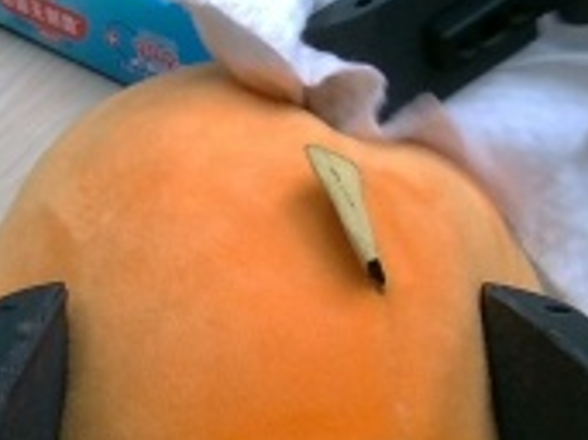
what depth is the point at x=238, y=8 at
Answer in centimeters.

11.3 centimeters.

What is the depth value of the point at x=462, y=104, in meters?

0.134 meters.

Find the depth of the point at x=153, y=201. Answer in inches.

3.7 inches.

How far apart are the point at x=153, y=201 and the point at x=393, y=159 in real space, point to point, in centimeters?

4.3 centimeters.

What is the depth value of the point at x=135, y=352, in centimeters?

8.8 centimeters.

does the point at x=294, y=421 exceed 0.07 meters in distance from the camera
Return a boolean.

True

